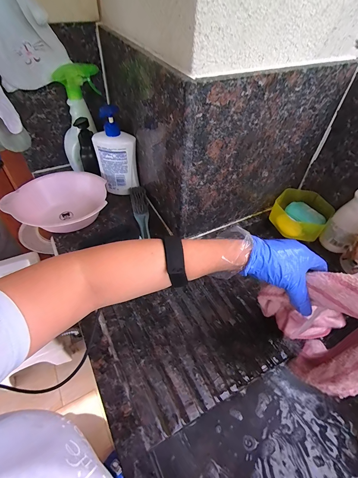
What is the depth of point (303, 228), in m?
0.542
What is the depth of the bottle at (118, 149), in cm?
55.7
